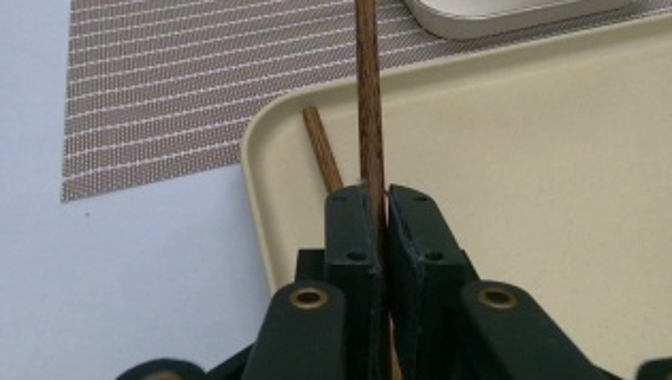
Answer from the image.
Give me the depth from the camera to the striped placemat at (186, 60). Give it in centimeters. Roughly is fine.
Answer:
24 cm
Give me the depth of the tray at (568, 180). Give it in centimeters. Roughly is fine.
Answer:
20 cm
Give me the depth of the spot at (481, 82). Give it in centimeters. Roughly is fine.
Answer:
23 cm
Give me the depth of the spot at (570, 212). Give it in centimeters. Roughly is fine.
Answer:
19 cm
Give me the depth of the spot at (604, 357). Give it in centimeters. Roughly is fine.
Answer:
15 cm
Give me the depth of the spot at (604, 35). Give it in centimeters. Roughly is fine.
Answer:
24 cm
